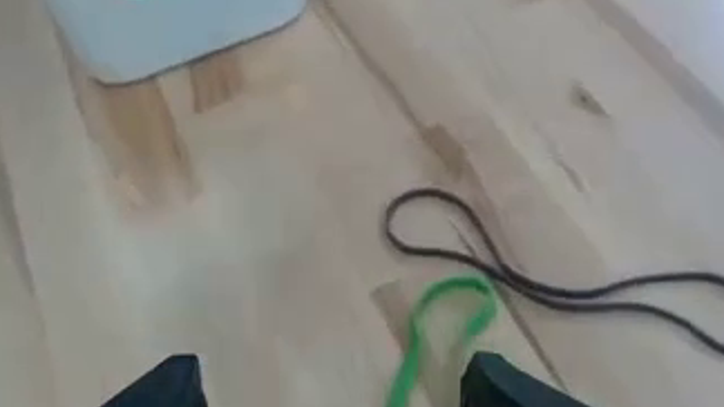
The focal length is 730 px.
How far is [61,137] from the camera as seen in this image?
14.11 inches

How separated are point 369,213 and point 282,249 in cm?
4.1

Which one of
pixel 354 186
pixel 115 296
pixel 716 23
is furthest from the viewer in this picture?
pixel 716 23

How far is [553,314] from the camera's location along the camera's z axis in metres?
0.284

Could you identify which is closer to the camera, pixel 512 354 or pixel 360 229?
pixel 512 354

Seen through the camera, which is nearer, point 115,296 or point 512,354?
point 512,354

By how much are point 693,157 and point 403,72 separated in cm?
13.2

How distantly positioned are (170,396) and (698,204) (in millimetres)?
273

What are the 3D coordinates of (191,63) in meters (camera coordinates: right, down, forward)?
(-0.091, -0.073, 0.381)

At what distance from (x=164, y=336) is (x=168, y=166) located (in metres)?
0.090

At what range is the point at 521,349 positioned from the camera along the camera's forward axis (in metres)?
0.276

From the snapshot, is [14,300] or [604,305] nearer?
[604,305]

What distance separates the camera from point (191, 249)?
0.313 meters

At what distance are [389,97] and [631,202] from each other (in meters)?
0.117

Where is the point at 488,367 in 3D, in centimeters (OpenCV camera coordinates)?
(1.7, 2.3, 10.1)

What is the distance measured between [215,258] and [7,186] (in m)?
0.120

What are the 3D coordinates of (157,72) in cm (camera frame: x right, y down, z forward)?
(-10.8, -6.8, 37.8)

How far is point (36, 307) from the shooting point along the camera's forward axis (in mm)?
301

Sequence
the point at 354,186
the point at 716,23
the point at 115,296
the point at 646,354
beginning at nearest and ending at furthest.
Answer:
the point at 646,354, the point at 115,296, the point at 354,186, the point at 716,23

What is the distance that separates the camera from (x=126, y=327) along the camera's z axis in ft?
0.958

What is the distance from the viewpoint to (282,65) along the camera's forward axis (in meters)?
0.374

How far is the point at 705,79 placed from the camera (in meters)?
0.346

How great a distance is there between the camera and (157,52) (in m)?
0.366
